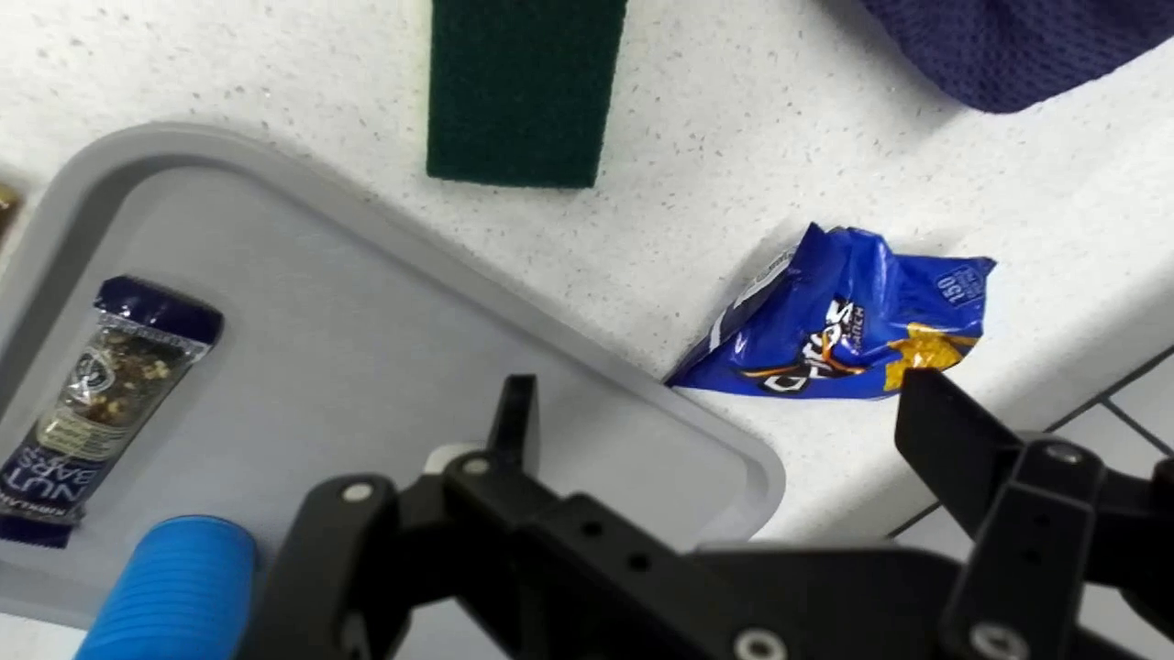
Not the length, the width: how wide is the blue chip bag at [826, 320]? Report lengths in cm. 11.5
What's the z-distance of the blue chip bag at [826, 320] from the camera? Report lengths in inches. 12.5
